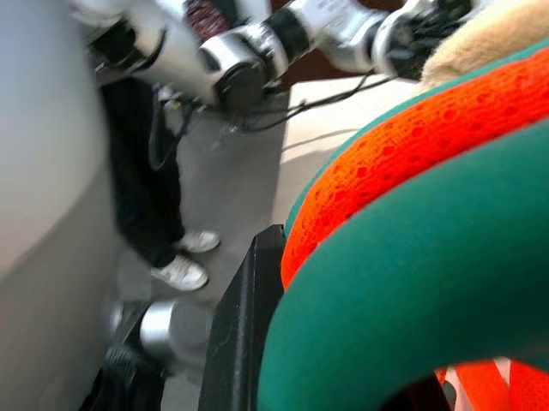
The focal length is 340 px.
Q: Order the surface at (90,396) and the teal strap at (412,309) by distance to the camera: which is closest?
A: The teal strap at (412,309).
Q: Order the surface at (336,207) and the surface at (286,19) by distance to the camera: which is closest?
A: The surface at (336,207).
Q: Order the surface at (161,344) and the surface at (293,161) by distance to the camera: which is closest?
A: The surface at (161,344).
